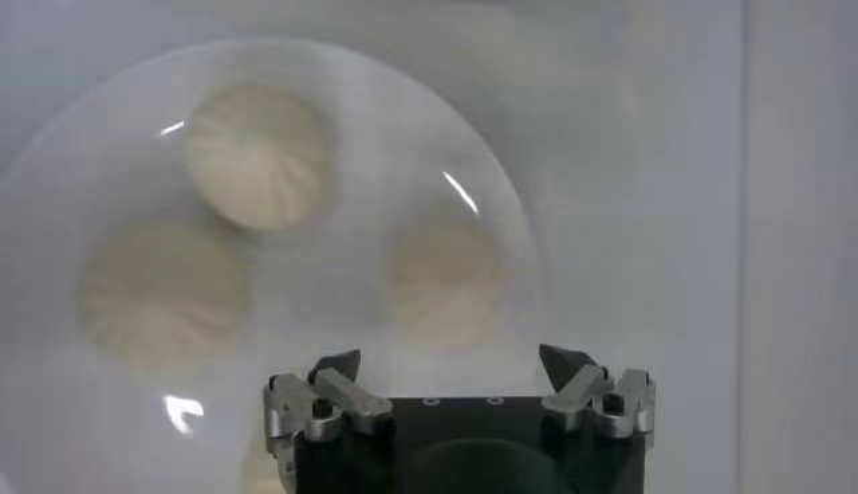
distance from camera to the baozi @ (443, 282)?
306mm

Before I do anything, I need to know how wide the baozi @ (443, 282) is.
78mm

